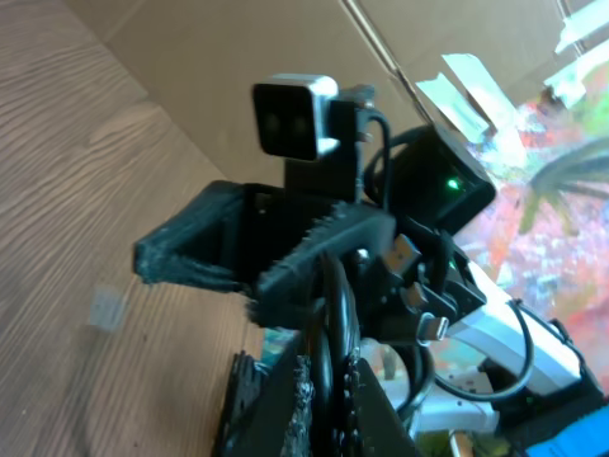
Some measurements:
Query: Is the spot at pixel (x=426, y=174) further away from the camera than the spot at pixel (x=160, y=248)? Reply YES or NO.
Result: YES
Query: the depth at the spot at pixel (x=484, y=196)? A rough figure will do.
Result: It's about 29 cm away.
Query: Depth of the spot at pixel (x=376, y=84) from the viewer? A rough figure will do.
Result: 83 cm from the camera.
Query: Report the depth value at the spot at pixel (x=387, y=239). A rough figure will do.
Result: It's about 21 cm away.
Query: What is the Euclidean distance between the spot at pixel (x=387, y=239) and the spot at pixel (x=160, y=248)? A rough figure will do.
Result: About 11 cm.
